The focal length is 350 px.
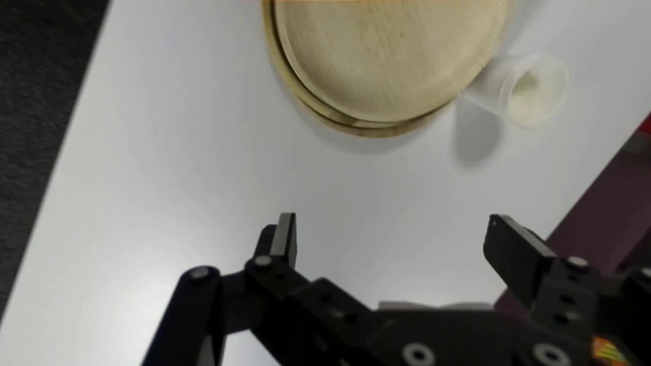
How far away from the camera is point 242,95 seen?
1.211 ft

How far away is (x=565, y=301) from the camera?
9.4 cm

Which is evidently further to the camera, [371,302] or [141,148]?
[371,302]

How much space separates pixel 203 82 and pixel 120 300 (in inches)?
11.50

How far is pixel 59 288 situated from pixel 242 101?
12.04 inches

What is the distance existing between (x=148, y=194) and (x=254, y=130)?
0.452ft

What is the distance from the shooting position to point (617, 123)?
1.853 ft

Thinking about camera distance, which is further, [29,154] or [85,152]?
[29,154]

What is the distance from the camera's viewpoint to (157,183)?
0.384 metres

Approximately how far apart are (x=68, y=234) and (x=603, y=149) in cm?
78.5

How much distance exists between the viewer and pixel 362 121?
1.333ft

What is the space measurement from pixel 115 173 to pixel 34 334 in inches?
9.40

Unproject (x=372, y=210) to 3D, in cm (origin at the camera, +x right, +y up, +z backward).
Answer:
(7.4, -3.9, -49.2)

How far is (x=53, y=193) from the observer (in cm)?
35.8

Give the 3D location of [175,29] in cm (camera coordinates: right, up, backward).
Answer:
(-13.5, 14.3, -32.5)

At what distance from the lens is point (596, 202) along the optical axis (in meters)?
0.739

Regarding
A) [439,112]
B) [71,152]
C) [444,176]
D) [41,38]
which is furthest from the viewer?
[41,38]

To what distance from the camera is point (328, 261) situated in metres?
0.509

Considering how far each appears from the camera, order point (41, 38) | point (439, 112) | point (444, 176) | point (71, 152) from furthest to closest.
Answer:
1. point (41, 38)
2. point (444, 176)
3. point (439, 112)
4. point (71, 152)

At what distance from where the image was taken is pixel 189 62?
34.1cm

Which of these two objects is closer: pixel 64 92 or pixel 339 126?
pixel 339 126

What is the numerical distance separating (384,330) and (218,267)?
41.2 cm

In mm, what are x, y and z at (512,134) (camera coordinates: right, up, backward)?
(280, 69, -508)
